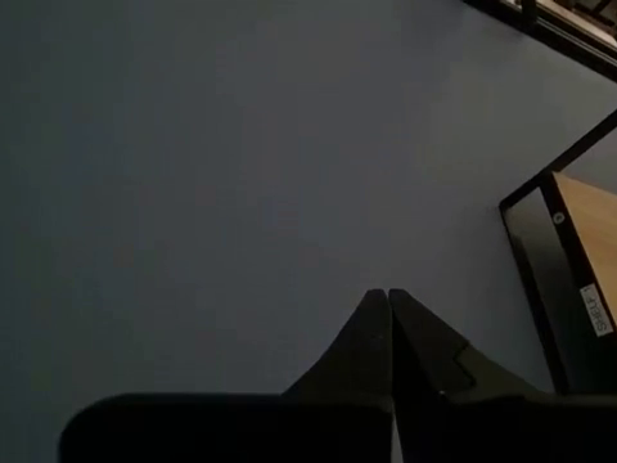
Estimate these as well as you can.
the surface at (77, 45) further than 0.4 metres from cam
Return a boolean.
False
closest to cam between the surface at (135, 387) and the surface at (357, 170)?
surface at (135, 387)
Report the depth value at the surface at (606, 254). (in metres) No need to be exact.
0.23
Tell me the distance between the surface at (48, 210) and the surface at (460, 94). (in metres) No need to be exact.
0.31
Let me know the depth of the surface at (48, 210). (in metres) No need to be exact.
0.17
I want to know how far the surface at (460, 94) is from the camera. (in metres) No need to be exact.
0.34
